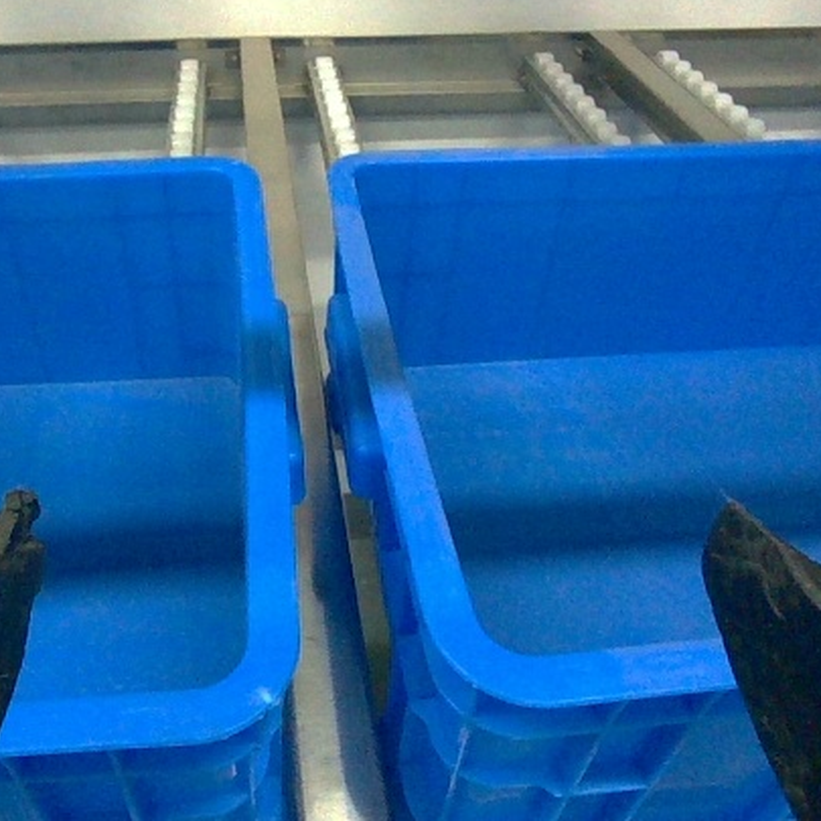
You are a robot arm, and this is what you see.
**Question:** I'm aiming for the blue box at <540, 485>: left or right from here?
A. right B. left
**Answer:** A

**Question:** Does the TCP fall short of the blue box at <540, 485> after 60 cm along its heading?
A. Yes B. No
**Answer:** B

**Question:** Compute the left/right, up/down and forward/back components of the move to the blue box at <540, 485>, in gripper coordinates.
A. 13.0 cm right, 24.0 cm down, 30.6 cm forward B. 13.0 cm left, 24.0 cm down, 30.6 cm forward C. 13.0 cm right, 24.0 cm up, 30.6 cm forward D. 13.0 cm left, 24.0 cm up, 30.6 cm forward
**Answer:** A

